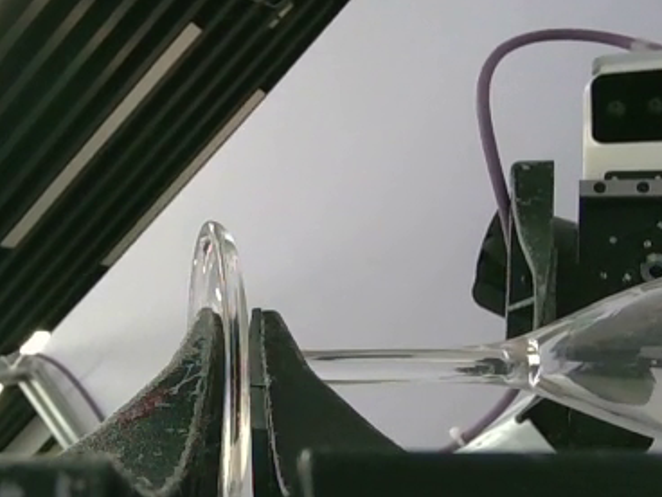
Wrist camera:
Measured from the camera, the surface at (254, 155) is 0.981 meters away.
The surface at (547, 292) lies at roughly 0.324 meters from the camera.
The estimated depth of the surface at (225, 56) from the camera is 2.744 meters.
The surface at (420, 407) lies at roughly 0.848 meters from the camera.
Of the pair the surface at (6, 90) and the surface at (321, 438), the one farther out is the surface at (6, 90).
